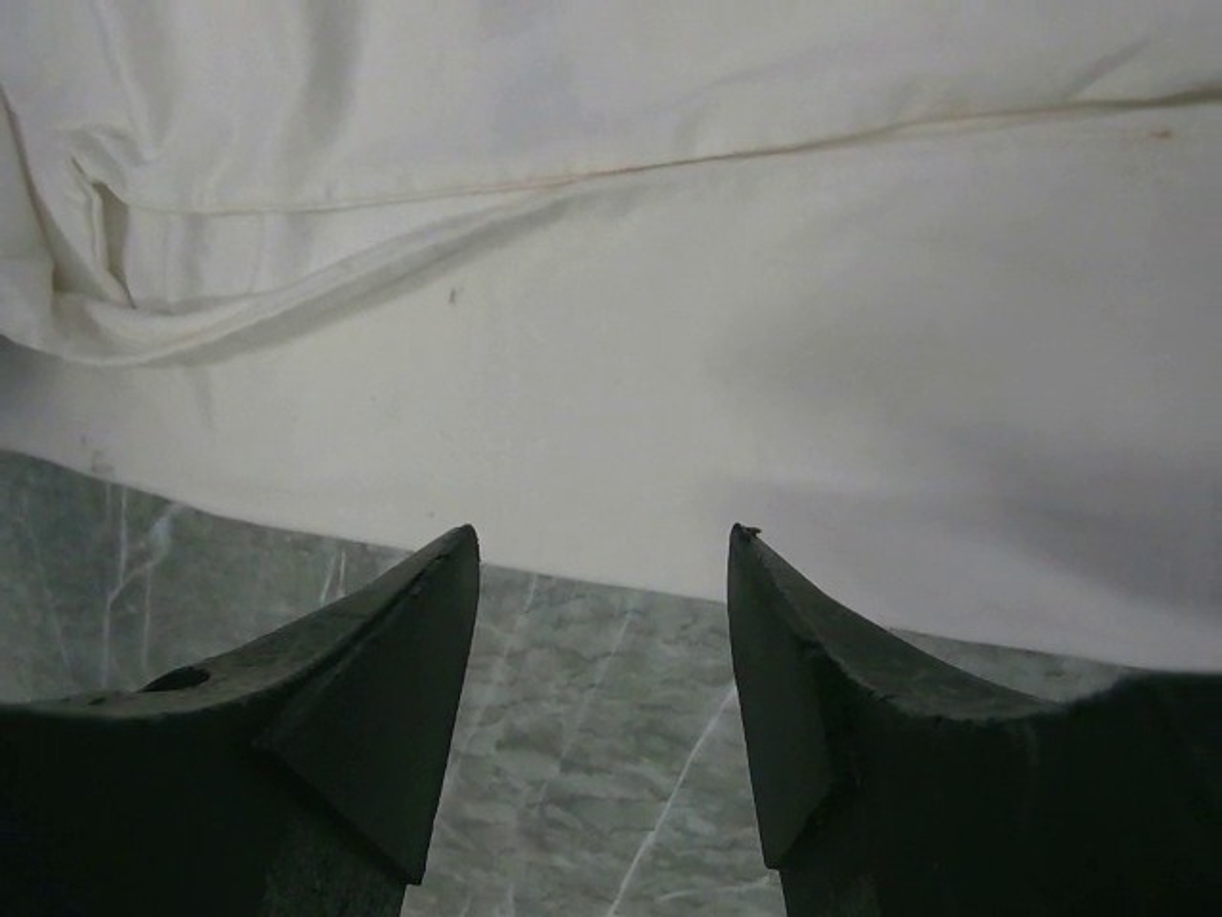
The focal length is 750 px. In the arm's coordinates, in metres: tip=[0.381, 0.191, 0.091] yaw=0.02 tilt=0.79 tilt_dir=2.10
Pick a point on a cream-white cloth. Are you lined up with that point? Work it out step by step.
Cream-white cloth: at (600, 285)
Spot straight below the gripper: (725, 471)
Offset right in the picture: about -0.039 m
Offset up in the picture: about 0.053 m
Picture right, in the arm's axes = (cos(yaw), sin(yaw)) = (cos(0.02), sin(0.02)) = (1.000, 0.020)
Picture up, in the arm's axes = (-sin(yaw), cos(yaw)) = (-0.020, 1.000)
Move = offset right * picture right + offset up * picture up = -0.039 * (1.000, 0.020) + 0.053 * (-0.020, 1.000) = (-0.040, 0.052) m
Goal = tip + move = (0.381, 0.191) + (-0.040, 0.052) = (0.341, 0.243) m
Length of the move = sqrt((-0.040)^2 + 0.052^2) = 0.066 m
Lined up (within 0.02 m)? 0.066 >= 0.02, so no
